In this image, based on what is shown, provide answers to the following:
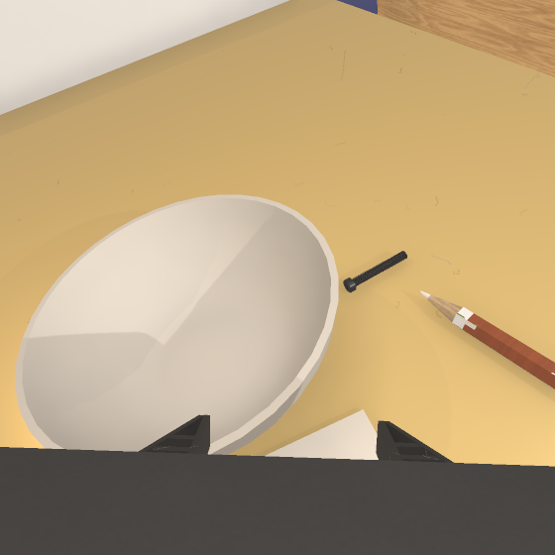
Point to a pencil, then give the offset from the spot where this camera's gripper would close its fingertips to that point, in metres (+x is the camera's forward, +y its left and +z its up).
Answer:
(498, 340), offset (0.065, -0.091, 0.015)

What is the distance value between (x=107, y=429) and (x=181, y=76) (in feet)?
1.449

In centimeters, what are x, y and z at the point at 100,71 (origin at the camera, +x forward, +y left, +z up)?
(56.0, 24.2, 28.1)

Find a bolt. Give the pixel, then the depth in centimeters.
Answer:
[373, 272], 22.1 centimeters

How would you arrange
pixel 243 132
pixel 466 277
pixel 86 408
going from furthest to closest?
pixel 243 132
pixel 466 277
pixel 86 408

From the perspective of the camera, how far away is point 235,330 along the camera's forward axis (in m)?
0.215

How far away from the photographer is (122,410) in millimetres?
189

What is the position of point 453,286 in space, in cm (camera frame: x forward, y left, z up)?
(21.1, -9.0, -0.5)

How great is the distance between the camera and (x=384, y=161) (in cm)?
29.4

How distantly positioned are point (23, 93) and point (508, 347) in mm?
631

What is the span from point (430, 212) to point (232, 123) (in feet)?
0.713

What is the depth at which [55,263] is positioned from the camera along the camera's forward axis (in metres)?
0.301

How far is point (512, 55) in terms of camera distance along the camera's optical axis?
0.481m

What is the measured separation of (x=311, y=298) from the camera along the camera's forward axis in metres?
0.192

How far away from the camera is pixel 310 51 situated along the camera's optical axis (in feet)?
1.493

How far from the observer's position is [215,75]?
46.9 centimetres

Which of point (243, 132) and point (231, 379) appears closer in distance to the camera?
point (231, 379)

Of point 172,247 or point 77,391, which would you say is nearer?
point 77,391

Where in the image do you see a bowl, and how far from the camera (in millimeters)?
(180, 328), 225 millimeters
